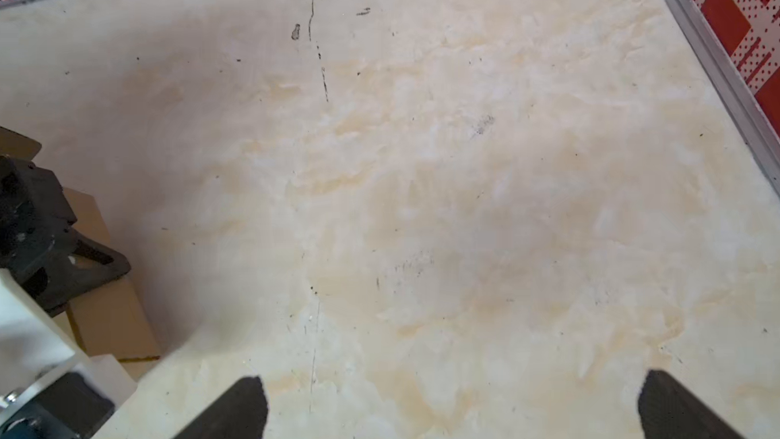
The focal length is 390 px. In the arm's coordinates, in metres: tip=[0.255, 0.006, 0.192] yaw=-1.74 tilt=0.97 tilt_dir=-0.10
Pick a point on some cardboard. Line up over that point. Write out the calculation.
Cardboard: pixel (110, 322)
Spot straight below the gripper: (472, 405)
Error right in the image: about -0.238 m
Error up in the image: about 0.047 m
Image right, in the arm's axes = (cos(yaw), sin(yaw)) = (cos(-1.74), sin(-1.74)) = (-0.168, -0.986)
Image up, in the arm's axes = (-sin(yaw), cos(yaw)) = (0.986, -0.168)
Move = error right * image right + error up * image up = -0.238 * (-0.168, -0.986) + 0.047 * (0.986, -0.168) = (0.086, 0.227) m
Target = tip + move = (0.255, 0.006) + (0.086, 0.227) = (0.341, 0.233) m
Distance to move = sqrt(0.086^2 + 0.227^2) = 0.243 m
Lined up to begin with (within 0.02 m)? 0.243 >= 0.02, so no
